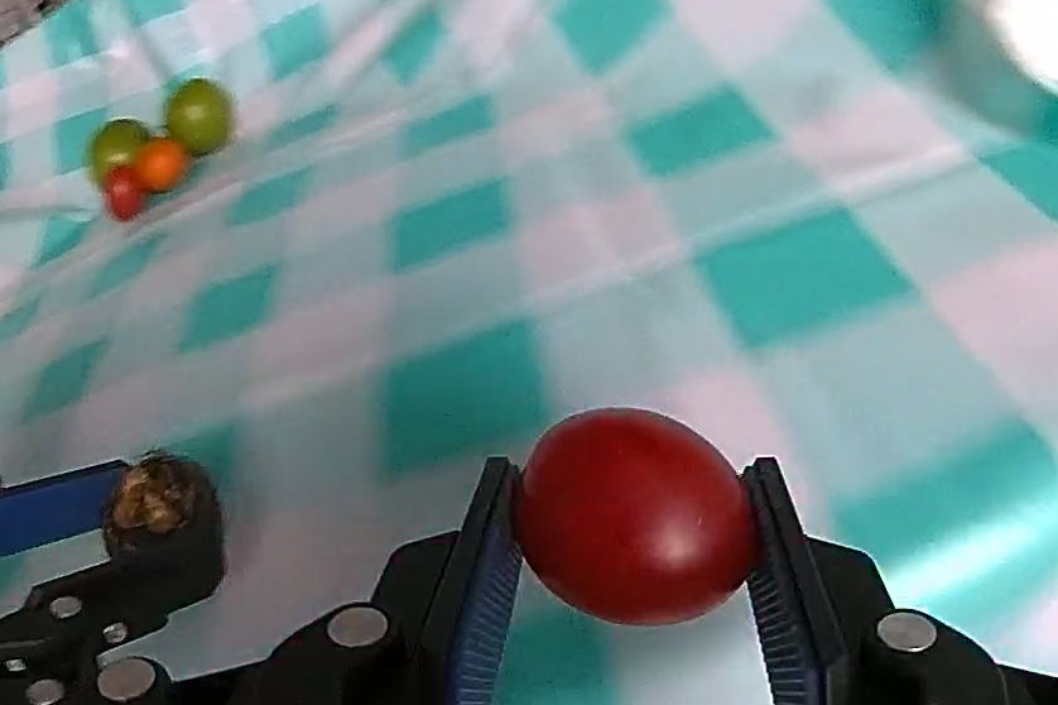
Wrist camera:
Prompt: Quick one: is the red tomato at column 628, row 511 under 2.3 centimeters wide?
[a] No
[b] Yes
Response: a

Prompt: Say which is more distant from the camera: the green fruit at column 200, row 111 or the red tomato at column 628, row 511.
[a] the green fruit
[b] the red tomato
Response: a

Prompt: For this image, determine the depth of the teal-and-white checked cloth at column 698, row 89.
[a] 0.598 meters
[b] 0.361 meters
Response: b

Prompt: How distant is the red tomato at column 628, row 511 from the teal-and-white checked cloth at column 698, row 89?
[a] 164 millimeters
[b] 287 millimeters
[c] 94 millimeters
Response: b

